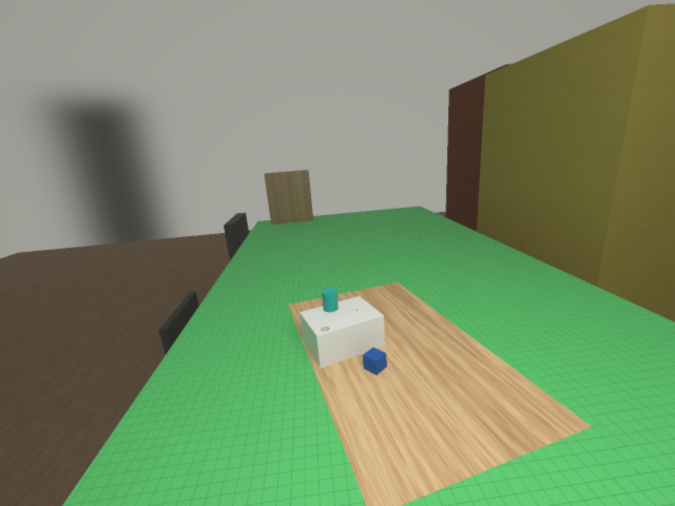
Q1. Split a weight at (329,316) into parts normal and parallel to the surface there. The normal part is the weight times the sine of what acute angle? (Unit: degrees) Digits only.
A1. 88

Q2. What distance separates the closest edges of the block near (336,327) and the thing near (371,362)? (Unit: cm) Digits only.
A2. 3.0

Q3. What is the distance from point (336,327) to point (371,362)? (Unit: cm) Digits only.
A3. 9.0

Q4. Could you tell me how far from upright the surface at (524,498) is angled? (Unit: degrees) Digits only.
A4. 90

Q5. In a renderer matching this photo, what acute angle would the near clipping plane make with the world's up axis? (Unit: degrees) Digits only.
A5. 18

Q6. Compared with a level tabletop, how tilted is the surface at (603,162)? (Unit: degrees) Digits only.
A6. 90

